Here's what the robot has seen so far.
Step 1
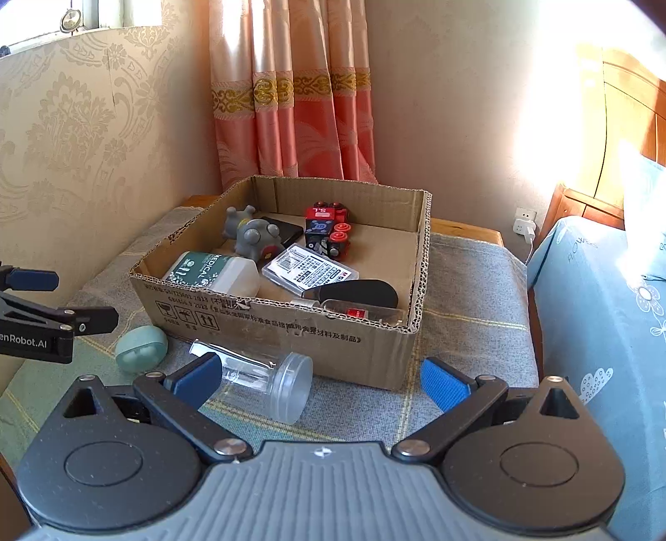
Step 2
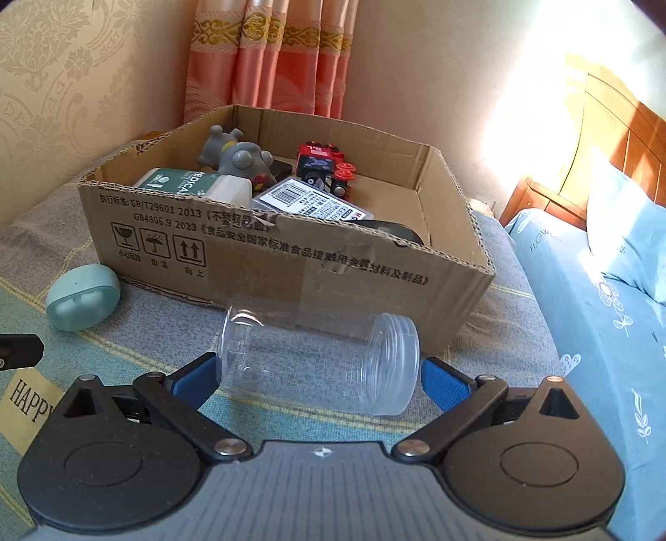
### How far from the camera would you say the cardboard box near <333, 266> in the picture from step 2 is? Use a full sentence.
Relative to the camera, the cardboard box near <333, 266> in the picture from step 2 sits at a depth of 15.4 centimetres.

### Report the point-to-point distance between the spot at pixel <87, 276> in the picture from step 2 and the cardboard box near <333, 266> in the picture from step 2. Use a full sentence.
The vector from the spot at pixel <87, 276> in the picture from step 2 to the cardboard box near <333, 266> in the picture from step 2 has a length of 16.0 centimetres.

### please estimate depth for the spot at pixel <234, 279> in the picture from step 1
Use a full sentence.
In camera coordinates, the spot at pixel <234, 279> in the picture from step 1 has a depth of 26.7 centimetres.

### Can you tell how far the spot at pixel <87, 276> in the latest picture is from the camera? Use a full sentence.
The image puts the spot at pixel <87, 276> in the latest picture at a depth of 16.1 centimetres.

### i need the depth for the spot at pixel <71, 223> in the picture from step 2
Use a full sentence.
From where the picture was taken, the spot at pixel <71, 223> in the picture from step 2 is about 21.6 centimetres away.

